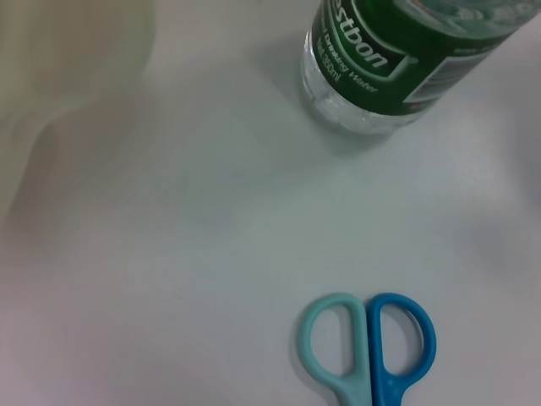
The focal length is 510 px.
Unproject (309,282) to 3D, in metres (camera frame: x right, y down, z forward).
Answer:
(0.018, 0.031, 0.208)

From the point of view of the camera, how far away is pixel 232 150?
0.22 metres

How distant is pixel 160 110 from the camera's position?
0.705 ft

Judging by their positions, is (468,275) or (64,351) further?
(468,275)

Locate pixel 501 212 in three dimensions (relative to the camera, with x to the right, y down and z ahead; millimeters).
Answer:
(104, 3, 229)

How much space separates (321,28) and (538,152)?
12.3cm

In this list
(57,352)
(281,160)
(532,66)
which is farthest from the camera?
(532,66)

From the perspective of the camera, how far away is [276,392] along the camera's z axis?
0.20 meters

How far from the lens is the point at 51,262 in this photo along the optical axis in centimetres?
19.4

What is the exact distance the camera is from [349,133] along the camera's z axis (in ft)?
0.74

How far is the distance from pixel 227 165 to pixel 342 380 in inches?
3.78

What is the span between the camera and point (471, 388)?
0.682 feet

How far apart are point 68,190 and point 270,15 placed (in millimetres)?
117

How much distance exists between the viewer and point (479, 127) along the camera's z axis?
238 millimetres

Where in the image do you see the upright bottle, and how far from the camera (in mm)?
(397, 59), 171 mm

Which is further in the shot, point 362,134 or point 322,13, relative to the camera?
point 362,134

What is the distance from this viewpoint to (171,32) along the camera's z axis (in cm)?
22.4

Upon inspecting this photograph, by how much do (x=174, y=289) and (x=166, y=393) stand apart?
3.7 cm

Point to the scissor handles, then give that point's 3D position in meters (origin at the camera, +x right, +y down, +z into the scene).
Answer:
(363, 347), at (0.038, 0.055, 0.201)
